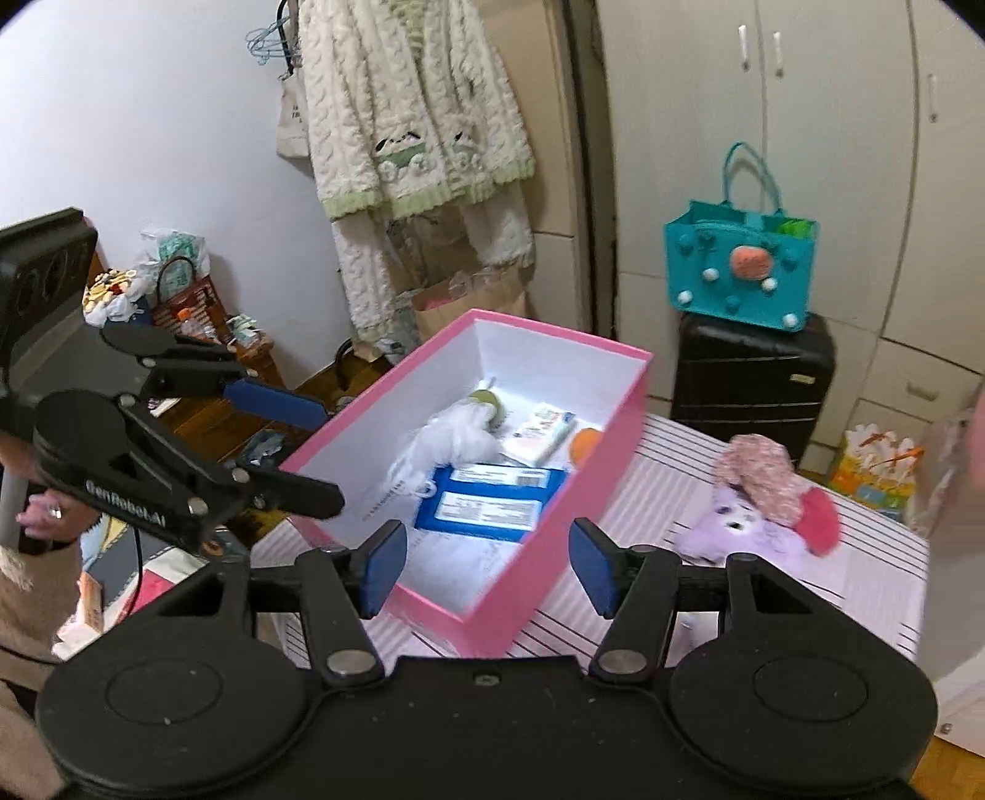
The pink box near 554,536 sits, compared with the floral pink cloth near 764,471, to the left in the photo.
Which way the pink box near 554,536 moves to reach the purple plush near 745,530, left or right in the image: right.
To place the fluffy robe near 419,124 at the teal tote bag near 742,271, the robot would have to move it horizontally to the right in the image.
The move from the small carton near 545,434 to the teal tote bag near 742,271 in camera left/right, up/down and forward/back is 403 millimeters right, 285 millimeters up and 255 millimeters forward.
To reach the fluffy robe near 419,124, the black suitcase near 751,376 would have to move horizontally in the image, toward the left.
